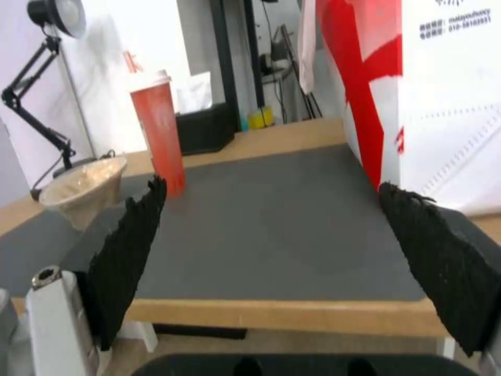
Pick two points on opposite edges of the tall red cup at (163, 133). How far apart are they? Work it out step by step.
True size ≈ 6.4 cm
Opposite edges: (144, 136), (177, 131)
Apparent size = √((177 − 144)² + (136 − 131)²) = 33 px
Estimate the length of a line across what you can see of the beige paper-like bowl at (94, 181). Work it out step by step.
True size ≈ 17.4 cm
Opposite edges: (60, 211), (125, 157)
Apparent size = √((125 − 60)² + (211 − 157)²) = 85 px
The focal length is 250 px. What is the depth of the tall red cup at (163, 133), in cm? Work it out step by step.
Distance = focal length × true size ÷ apparent size = 250 × 6.4 ÷ 33 = 48.5 cm
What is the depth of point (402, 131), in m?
0.28
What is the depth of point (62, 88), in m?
1.02
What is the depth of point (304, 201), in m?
0.41
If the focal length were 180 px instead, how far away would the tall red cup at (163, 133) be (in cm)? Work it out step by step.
Distance = focal length × true size ÷ apparent size = 180 × 6.4 ÷ 33 = 34.9 cm
